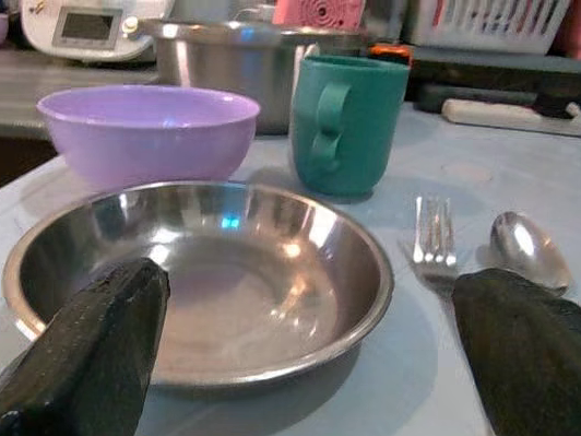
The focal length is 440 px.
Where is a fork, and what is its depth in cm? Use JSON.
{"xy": [434, 257], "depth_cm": 25.5}
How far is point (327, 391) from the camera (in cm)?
16.8
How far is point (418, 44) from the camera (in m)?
0.698
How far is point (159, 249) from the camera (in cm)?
23.6
